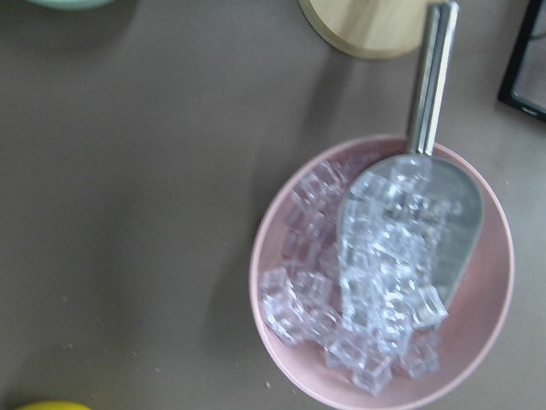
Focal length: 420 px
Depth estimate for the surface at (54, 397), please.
Approximately 34.4 cm
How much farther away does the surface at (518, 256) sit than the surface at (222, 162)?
Approximately 5.8 cm
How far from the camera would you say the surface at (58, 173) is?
Approximately 34.3 cm
